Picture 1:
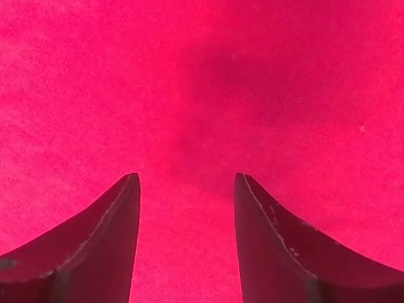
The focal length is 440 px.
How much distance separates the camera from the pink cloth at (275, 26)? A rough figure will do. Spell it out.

sixteen centimetres

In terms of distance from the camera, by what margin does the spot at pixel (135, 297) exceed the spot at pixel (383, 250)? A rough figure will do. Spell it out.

three centimetres

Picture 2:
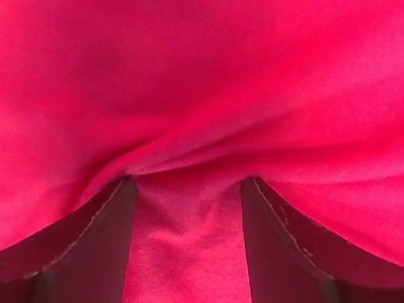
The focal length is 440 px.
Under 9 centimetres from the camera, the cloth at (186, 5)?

no

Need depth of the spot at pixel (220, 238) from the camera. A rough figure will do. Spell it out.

sixteen centimetres

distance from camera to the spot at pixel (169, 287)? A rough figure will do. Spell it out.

seventeen centimetres

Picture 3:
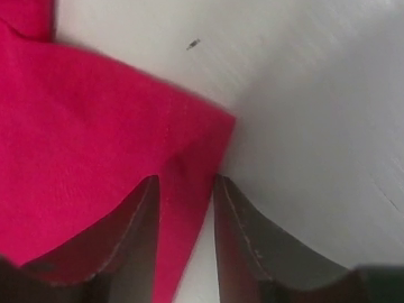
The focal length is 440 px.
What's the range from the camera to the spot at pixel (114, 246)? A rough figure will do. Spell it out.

nine centimetres

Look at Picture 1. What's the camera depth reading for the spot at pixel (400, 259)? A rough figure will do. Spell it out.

seventeen centimetres

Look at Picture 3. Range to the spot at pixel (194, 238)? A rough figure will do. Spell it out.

seventeen centimetres

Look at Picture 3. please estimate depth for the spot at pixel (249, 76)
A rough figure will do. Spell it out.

thirteen centimetres

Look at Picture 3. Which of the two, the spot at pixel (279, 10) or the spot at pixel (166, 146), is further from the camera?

the spot at pixel (166, 146)

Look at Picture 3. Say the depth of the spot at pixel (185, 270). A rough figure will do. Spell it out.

eighteen centimetres

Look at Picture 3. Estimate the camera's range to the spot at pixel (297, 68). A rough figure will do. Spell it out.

twelve centimetres

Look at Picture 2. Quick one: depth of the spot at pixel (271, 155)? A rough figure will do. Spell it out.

fifteen centimetres

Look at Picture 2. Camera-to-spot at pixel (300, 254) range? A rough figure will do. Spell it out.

eight centimetres

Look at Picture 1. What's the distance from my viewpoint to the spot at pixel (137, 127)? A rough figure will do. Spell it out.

eighteen centimetres

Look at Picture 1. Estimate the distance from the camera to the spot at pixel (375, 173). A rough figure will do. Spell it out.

sixteen centimetres

